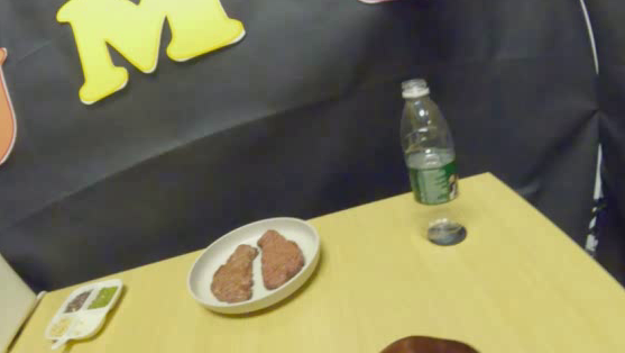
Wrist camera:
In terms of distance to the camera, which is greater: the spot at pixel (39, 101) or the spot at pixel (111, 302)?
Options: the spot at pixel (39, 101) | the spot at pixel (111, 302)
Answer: the spot at pixel (39, 101)
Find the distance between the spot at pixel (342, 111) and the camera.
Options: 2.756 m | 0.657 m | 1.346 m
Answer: 0.657 m
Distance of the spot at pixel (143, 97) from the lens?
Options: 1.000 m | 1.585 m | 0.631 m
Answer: 0.631 m
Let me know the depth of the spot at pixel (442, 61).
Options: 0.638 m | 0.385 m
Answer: 0.638 m
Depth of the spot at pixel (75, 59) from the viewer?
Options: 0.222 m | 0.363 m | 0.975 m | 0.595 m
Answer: 0.595 m
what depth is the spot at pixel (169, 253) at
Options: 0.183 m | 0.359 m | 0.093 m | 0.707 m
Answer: 0.707 m
